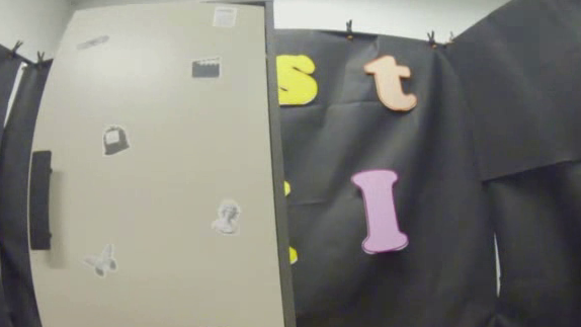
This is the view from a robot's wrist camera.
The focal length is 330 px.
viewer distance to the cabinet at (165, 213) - 420 millimeters
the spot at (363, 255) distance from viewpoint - 1013 millimeters
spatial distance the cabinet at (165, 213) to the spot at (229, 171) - 113 millimeters
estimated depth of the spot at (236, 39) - 538 millimeters
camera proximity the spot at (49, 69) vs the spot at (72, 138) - the spot at (72, 138)
